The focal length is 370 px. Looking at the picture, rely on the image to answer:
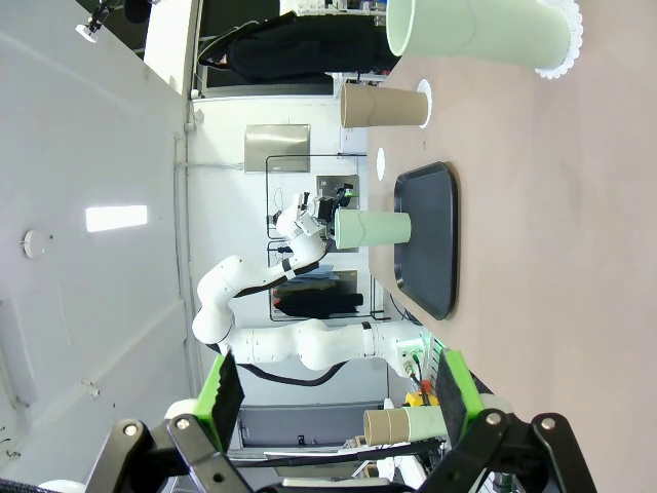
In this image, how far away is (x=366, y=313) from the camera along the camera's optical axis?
173.02 inches

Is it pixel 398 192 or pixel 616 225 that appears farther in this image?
pixel 398 192

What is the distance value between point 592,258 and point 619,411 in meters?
0.13

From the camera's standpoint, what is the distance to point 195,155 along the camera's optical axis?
4.25 m

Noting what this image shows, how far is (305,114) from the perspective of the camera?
4.35m

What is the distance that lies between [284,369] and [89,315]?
2.77 m

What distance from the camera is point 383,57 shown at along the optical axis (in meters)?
2.31

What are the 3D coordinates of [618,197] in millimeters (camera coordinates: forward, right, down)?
(228, 221, -46)

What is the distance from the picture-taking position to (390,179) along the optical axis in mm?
949

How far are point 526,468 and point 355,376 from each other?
15.549 feet

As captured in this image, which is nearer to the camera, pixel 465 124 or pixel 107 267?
pixel 465 124

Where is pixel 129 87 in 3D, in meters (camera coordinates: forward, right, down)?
(2.575, -1.709, -1.414)

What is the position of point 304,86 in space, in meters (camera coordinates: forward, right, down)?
(4.334, -0.369, -2.127)

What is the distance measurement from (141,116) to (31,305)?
6.723 ft

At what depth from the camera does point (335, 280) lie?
14.284ft

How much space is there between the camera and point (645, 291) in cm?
20.2

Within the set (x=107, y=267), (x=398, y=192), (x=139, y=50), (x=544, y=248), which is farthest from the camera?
(x=139, y=50)

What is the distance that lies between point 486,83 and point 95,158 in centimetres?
261.6

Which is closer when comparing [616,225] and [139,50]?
[616,225]

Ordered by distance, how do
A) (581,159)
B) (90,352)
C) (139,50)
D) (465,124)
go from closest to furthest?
(581,159) → (465,124) → (90,352) → (139,50)

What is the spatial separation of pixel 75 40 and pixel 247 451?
5132 mm

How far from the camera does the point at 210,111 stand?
166.57 inches

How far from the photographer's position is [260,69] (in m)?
2.30
